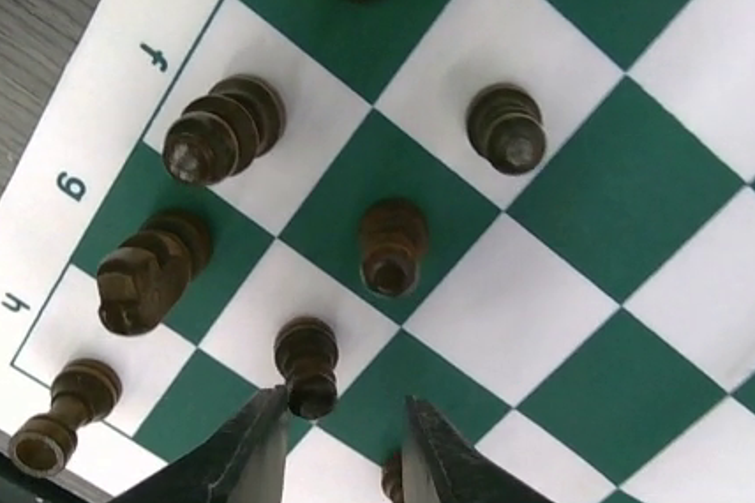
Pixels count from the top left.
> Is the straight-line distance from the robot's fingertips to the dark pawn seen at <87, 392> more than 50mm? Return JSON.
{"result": true}
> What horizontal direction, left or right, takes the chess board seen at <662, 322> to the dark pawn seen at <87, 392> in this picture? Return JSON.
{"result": "left"}
